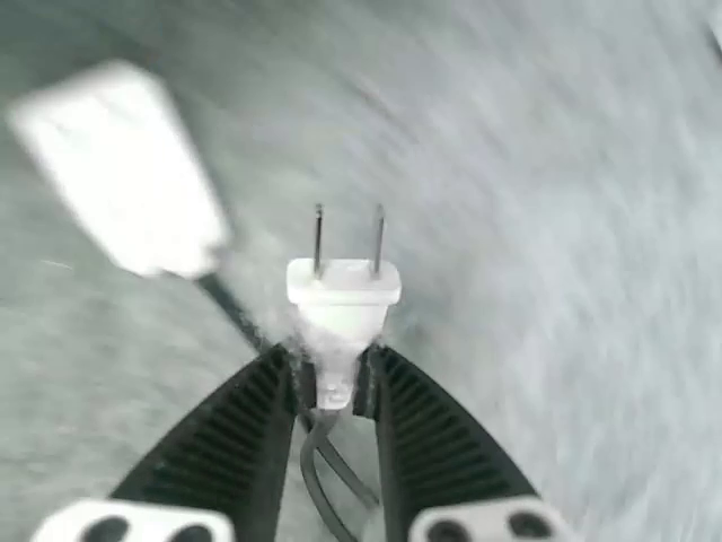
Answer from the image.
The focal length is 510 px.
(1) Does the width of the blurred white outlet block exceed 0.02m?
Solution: Yes
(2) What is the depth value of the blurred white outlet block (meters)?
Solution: 0.145m
